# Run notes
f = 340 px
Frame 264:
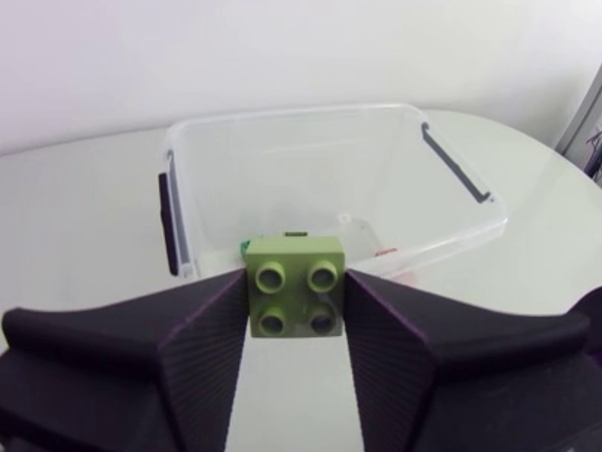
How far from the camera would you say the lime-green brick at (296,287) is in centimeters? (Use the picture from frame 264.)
About 10.7 centimetres from the camera.
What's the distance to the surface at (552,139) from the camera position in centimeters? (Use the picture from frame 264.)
114.1 centimetres or so.
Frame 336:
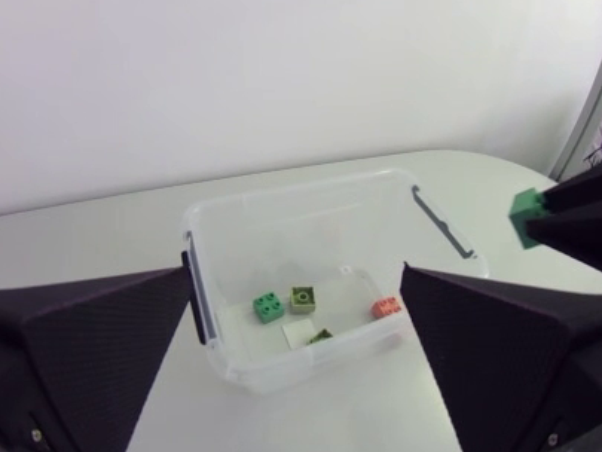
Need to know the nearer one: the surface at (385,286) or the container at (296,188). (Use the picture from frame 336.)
It looks like the container at (296,188) is nearer.
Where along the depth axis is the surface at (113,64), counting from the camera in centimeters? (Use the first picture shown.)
43.7 centimetres from the camera.
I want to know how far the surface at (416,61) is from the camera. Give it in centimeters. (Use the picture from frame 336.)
Approximately 61.7 centimetres.
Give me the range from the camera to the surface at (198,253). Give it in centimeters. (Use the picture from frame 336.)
The surface at (198,253) sits about 31.0 centimetres away.
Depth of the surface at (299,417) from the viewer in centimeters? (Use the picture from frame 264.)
Its depth is about 30.3 centimetres.
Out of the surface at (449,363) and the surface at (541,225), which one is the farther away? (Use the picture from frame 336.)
The surface at (541,225) is the more distant one.
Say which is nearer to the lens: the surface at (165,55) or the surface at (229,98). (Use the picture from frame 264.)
Should be the surface at (165,55).
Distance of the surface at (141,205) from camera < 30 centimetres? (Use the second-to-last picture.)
No
